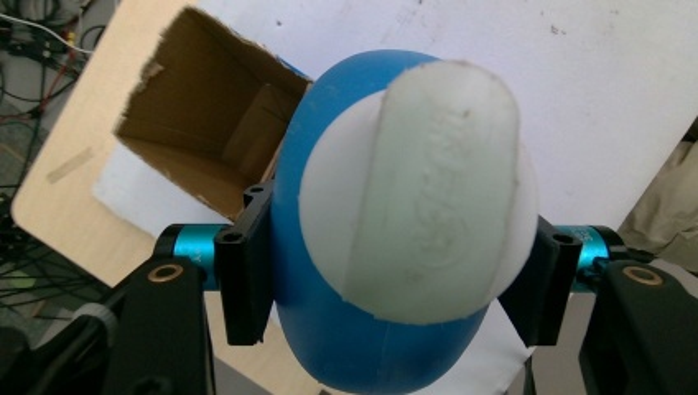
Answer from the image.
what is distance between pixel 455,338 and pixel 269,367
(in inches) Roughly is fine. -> ~14 inches
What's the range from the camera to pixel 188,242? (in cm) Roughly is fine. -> ~8 centimetres
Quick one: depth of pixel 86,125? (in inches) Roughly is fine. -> ~16 inches
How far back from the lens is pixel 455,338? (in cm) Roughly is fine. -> ~9 centimetres
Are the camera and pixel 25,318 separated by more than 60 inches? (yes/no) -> no
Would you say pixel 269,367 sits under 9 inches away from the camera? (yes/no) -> no
